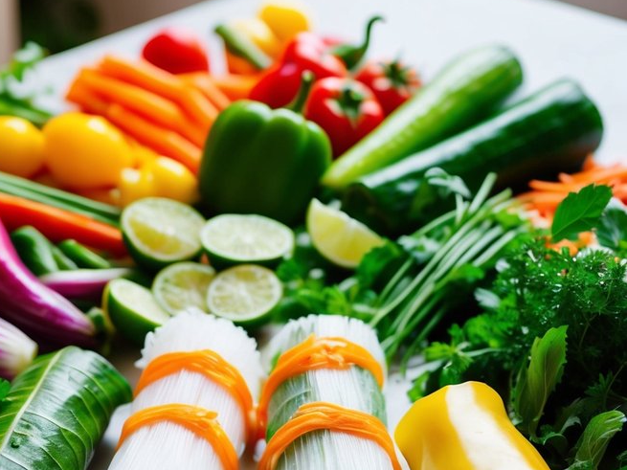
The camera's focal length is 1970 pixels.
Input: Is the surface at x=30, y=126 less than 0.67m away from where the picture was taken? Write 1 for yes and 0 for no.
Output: 0
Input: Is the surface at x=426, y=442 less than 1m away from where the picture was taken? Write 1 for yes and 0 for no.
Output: 1
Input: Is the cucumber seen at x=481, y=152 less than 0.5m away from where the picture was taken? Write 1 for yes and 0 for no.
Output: 0
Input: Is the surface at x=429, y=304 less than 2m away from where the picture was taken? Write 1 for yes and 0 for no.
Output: 1
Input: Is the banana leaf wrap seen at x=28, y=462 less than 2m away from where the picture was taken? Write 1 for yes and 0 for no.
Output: 1
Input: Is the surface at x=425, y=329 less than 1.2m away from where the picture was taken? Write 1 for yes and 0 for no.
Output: 1
